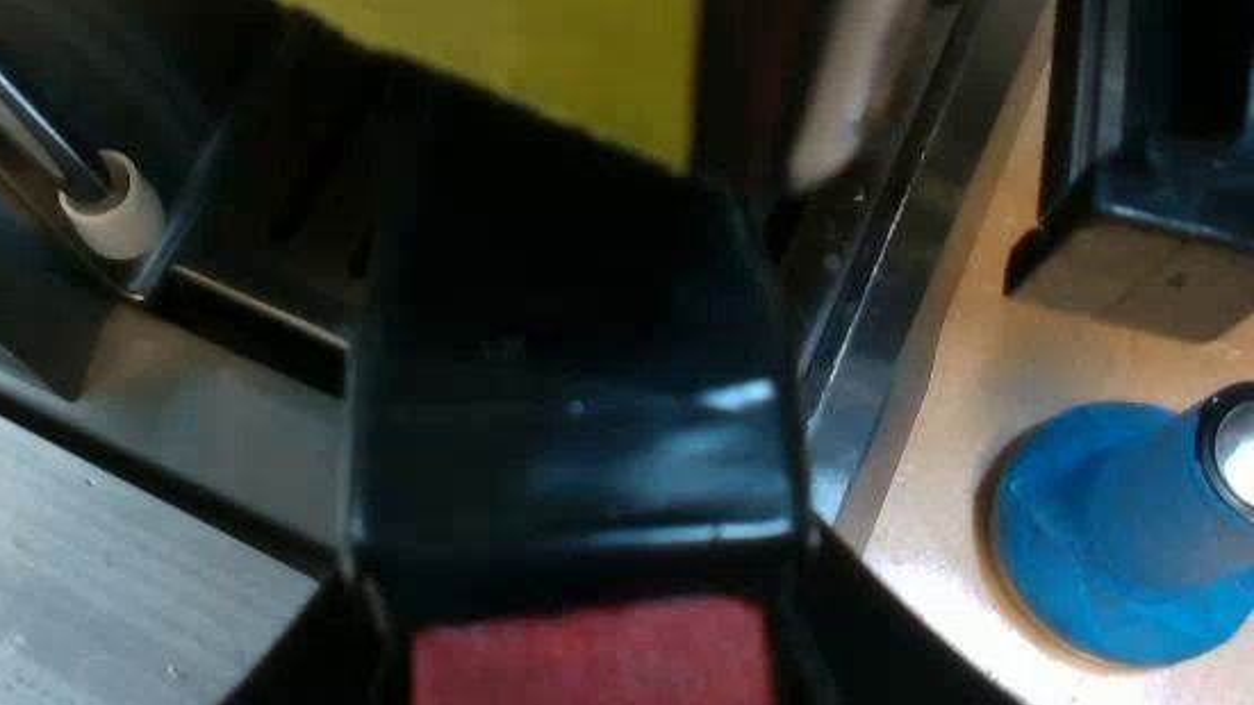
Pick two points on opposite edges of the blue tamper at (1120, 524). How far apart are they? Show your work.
True size ≈ 5.0 cm
Edge pixels: (1120, 403), (1120, 665)
Size in the image = 665 - 403 = 262 px
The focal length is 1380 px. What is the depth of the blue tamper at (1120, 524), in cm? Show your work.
Distance from the camera = focal length × true size / size in the image = 1380 × 5.0 / 262 = 26.3 cm
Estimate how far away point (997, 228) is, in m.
0.306
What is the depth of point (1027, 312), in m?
0.298
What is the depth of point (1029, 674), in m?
0.270
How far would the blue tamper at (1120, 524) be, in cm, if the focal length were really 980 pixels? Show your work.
Distance from the camera = focal length × true size / size in the image = 980 × 5.0 / 262 = 18.7 cm
